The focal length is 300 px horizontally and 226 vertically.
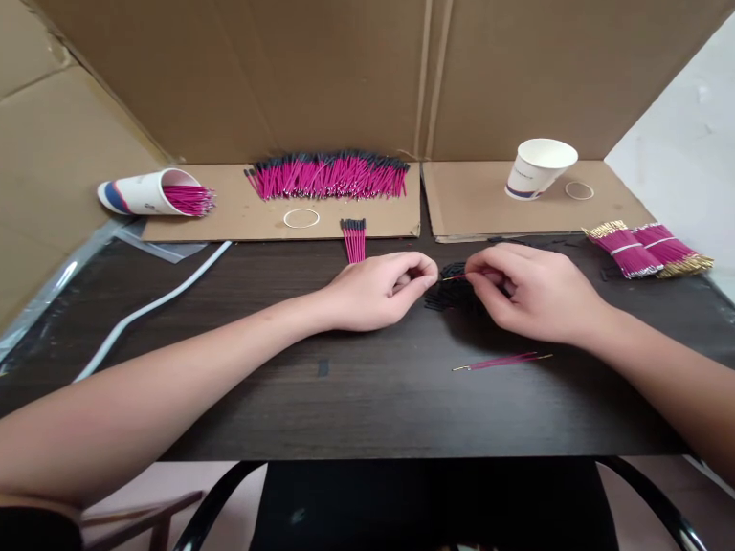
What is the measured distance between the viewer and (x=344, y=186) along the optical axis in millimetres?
434

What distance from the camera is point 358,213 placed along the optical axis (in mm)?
423

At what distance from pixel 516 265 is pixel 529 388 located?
0.161 meters

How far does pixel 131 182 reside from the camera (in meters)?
0.395

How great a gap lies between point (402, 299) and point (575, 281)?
15.2 centimetres

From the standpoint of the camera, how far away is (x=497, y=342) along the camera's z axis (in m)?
0.308

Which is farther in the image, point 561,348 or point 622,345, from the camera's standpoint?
point 561,348

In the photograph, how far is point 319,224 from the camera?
0.416 meters

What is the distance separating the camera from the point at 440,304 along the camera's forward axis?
34.0cm

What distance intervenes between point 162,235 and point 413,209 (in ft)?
1.097

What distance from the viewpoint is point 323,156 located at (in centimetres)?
45.8

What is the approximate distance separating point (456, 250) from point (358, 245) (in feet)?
0.426

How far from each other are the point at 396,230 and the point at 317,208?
0.399 ft

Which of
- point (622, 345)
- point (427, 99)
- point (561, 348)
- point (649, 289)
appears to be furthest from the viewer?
point (427, 99)

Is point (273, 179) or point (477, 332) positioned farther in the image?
point (273, 179)

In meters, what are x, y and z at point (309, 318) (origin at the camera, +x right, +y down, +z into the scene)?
(-0.050, 0.050, 0.280)

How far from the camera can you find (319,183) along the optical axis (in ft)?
1.447

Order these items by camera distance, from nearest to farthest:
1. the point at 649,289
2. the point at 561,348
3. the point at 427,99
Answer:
the point at 561,348
the point at 649,289
the point at 427,99

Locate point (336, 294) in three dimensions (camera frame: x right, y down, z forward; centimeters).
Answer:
(-2.6, 2.2, 28.2)

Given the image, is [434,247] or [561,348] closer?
[561,348]

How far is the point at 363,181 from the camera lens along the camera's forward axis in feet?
1.429

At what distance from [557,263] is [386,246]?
0.712ft

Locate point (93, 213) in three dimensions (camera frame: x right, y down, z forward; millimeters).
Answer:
(-338, -103, 423)
